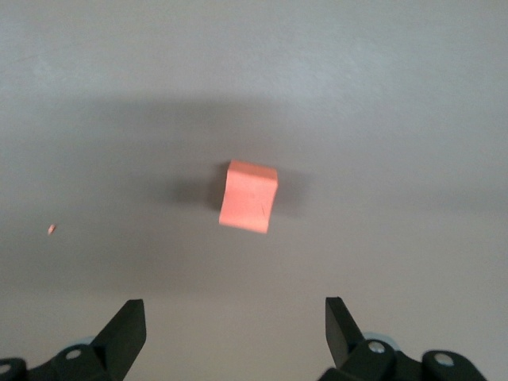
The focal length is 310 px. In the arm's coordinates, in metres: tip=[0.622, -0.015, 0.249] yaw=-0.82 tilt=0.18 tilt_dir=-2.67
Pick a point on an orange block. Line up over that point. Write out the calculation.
Orange block: at (248, 196)
Going straight down, the gripper lands at: (253, 193)
Gap right in the picture: about -0.005 m
Gap up in the picture: about -0.004 m
Picture right, in the arm's axes = (cos(yaw), sin(yaw)) = (cos(-0.82), sin(-0.82)) = (0.682, -0.731)
Picture up, in the arm's axes = (-sin(yaw), cos(yaw)) = (0.731, 0.682)
Move = gap right * picture right + gap up * picture up = -0.005 * (0.682, -0.731) + (-0.004) * (0.731, 0.682) = (-0.006, 0.001) m
Goal = tip + move = (0.622, -0.015) + (-0.006, 0.001) = (0.616, -0.014) m
Length of the move = sqrt((-0.006)^2 + 0.001^2) = 0.006 m
Lined up before moving (within 0.02 m)? 0.006 < 0.02, so yes
